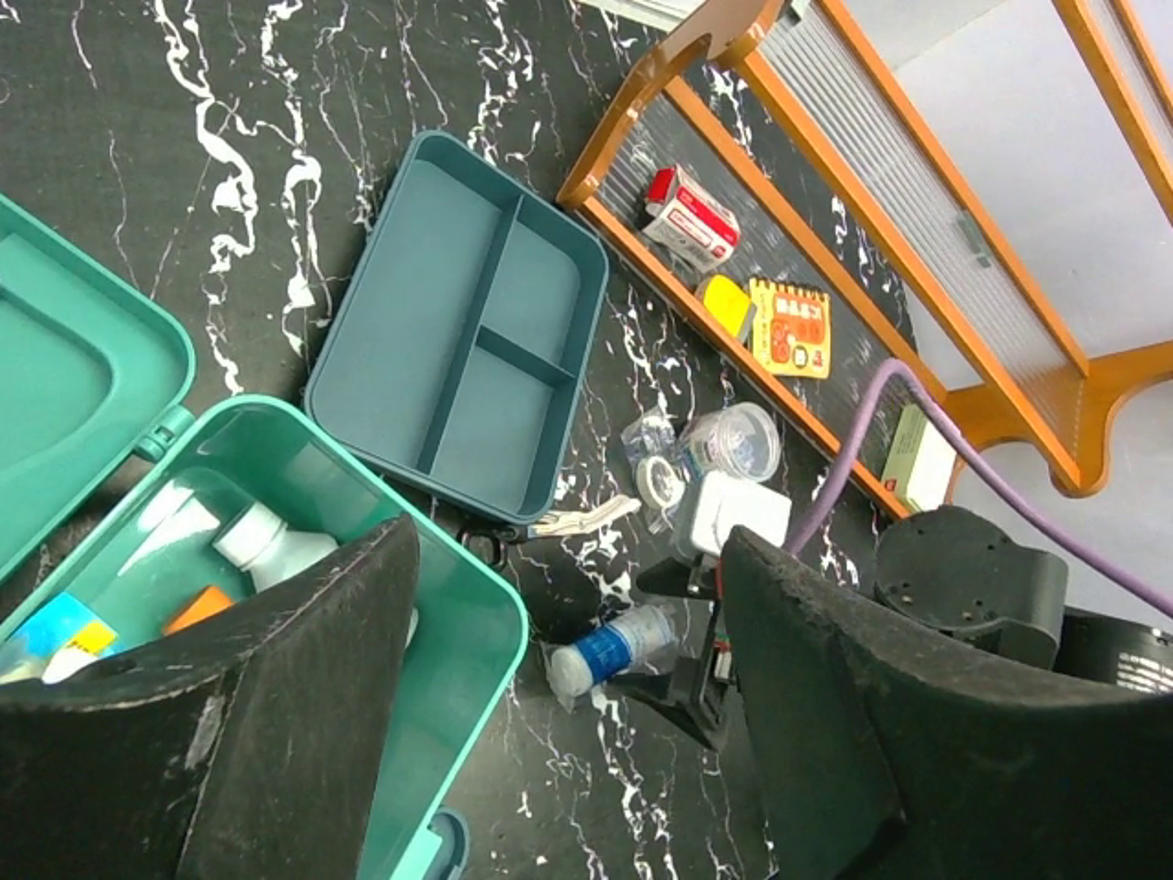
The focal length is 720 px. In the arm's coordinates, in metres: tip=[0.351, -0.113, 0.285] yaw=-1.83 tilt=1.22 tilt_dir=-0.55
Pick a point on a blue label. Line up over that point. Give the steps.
Blue label: at (605, 649)
Going straight down, the gripper lands at: (243, 586)
Error right in the picture ≈ 0.205 m
Error up in the picture ≈ -0.032 m
Picture right, in the arm's axes = (cos(yaw), sin(yaw)) = (cos(-1.83), sin(-1.83)) = (-0.256, -0.967)
Picture up, in the arm's axes = (-sin(yaw), cos(yaw)) = (0.967, -0.256)
Move = error right × picture right + error up × picture up = 0.205 × (-0.256, -0.967) + (-0.032) × (0.967, -0.256) = (-0.083, -0.190) m
New position = tip + move = (0.351, -0.113) + (-0.083, -0.190) = (0.268, -0.303) m
Length of the move = √((-0.083)² + (-0.190)²) = 0.207 m
Lined up before the move (within 0.02 m)? 0.207 ≥ 0.02, so no
